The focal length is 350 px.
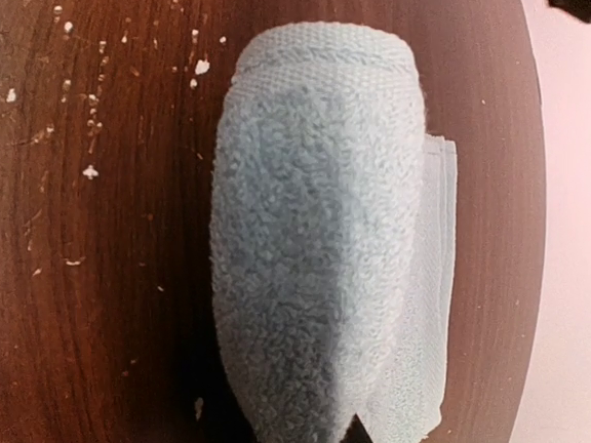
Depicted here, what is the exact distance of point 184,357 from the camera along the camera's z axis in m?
0.093

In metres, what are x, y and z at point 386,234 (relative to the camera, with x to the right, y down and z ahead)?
(0.017, 0.002, 0.065)

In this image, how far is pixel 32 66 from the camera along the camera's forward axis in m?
0.063

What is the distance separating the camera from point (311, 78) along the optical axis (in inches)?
2.44

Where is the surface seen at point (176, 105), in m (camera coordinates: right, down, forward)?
(-0.033, -0.032, 0.090)

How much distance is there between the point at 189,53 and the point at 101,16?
0.029 metres

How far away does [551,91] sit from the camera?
15.79 inches

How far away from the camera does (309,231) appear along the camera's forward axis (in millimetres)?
62

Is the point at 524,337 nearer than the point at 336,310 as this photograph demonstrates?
No

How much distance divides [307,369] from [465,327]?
203 mm

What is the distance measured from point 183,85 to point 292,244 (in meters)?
0.059

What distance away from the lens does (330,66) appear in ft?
0.202

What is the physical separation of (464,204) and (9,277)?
0.753ft

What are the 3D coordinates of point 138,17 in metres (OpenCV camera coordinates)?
(-0.044, -0.057, 0.079)

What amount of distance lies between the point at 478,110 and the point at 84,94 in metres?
0.249

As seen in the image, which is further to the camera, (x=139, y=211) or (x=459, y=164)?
(x=459, y=164)

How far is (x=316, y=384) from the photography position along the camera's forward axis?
6.3 centimetres

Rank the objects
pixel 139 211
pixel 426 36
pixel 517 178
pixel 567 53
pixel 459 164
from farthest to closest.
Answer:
pixel 567 53 → pixel 517 178 → pixel 459 164 → pixel 426 36 → pixel 139 211

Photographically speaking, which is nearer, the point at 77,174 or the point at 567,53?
the point at 77,174

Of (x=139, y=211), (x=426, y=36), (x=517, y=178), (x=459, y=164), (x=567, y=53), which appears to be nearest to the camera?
(x=139, y=211)

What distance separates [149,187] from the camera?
0.086 m

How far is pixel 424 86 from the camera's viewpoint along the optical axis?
0.173 metres
